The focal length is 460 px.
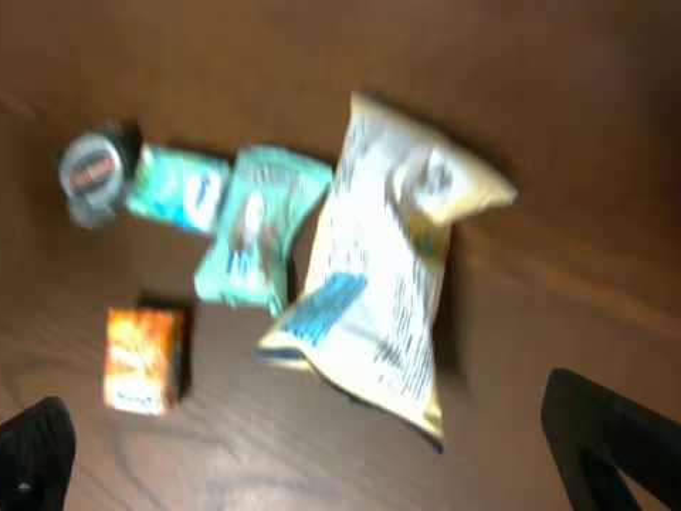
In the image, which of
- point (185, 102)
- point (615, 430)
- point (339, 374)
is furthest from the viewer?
point (185, 102)

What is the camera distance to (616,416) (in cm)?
7.8

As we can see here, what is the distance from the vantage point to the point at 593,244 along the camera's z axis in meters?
0.323

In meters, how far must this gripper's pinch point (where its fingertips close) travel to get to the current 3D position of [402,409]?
0.185

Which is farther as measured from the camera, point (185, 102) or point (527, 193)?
point (185, 102)

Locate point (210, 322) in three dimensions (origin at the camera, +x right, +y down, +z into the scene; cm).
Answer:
(-10.1, 5.2, 34.9)

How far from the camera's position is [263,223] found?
320 millimetres

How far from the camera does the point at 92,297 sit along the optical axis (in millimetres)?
364

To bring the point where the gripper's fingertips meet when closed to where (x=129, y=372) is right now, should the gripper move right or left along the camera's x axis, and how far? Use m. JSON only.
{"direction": "left", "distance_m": 0.142}

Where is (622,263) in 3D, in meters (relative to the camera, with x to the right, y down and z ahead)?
(0.183, 0.005, 0.320)

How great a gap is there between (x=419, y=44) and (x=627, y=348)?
0.837ft

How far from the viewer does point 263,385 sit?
13.32 inches

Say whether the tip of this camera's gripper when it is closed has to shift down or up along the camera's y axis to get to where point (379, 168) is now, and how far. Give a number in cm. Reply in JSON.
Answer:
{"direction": "up", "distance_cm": 8.6}

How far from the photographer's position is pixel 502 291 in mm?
326

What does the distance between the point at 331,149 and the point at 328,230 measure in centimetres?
7.5

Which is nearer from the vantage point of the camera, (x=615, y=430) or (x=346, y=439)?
(x=615, y=430)

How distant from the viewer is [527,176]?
0.334 meters

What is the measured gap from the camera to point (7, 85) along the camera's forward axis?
0.402m

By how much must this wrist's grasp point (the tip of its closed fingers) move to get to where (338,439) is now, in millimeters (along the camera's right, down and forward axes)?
(8, 96, 233)

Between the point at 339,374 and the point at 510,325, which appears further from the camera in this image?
the point at 510,325

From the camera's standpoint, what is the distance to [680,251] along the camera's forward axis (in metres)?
0.317

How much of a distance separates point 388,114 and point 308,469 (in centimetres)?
25.1

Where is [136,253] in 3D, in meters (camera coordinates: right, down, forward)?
(-0.168, -0.002, 0.364)

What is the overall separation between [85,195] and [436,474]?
33.4 cm

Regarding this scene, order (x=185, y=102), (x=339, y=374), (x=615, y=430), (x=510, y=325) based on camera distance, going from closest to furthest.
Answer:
(x=615, y=430)
(x=339, y=374)
(x=510, y=325)
(x=185, y=102)

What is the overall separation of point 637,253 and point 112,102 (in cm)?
41.9
